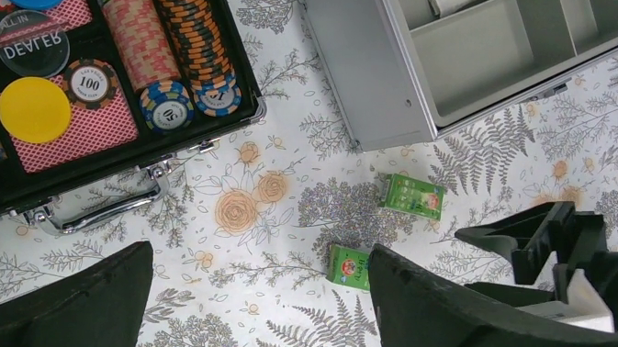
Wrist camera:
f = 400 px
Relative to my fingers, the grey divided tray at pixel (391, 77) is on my right.
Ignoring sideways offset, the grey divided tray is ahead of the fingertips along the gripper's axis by 17.6 centimetres.
